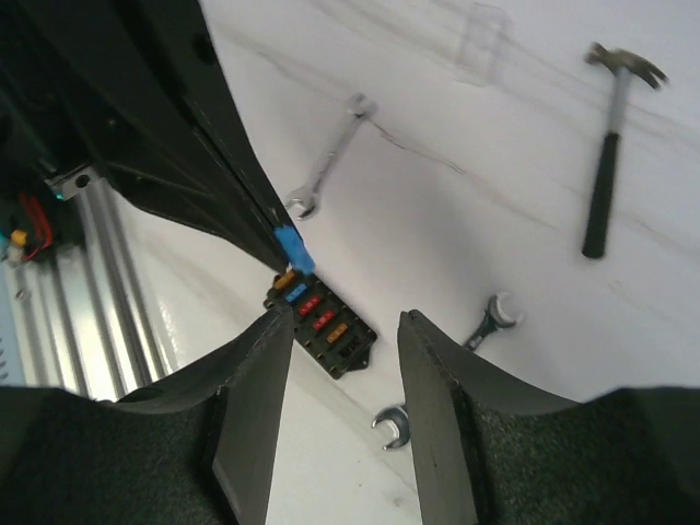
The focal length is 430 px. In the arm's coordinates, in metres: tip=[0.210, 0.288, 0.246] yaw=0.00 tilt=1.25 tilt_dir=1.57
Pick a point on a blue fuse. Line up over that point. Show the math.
Blue fuse: pixel (300, 289)
Going straight down, the gripper lands at: (349, 385)
Offset right in the picture ≈ -0.041 m
Offset up in the picture ≈ 0.073 m
Picture right, in the arm's axes = (cos(yaw), sin(yaw)) = (cos(0.00), sin(0.00)) = (1.000, 0.000)
Picture up, in the arm's axes = (-sin(yaw), cos(yaw)) = (0.000, 1.000)
Move = offset right × picture right + offset up × picture up = -0.041 × (1.000, 0.000) + 0.073 × (0.000, 1.000) = (-0.041, 0.073) m
Target = tip + move = (0.210, 0.288) + (-0.041, 0.073) = (0.169, 0.361) m
Length of the move = √((-0.041)² + 0.073²) = 0.084 m
Lined up to begin with (within 0.02 m)? 0.084 ≥ 0.02, so no
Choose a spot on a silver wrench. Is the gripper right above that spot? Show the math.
Silver wrench: pixel (361, 108)
Going straight down, the gripper lands at: (349, 385)
Offset right in the picture ≈ 0.011 m
Offset up in the picture ≈ 0.284 m
Picture right, in the arm's axes = (cos(yaw), sin(yaw)) = (cos(0.00), sin(0.00)) = (1.000, 0.000)
Picture up, in the arm's axes = (-sin(yaw), cos(yaw)) = (0.000, 1.000)
Move = offset right × picture right + offset up × picture up = 0.011 × (1.000, 0.000) + 0.284 × (0.000, 1.000) = (0.011, 0.284) m
Target = tip + move = (0.210, 0.288) + (0.011, 0.284) = (0.221, 0.572) m
Length of the move = √(0.011² + 0.284²) = 0.284 m
Lined up (within 0.02 m)? 0.284 ≥ 0.02, so no
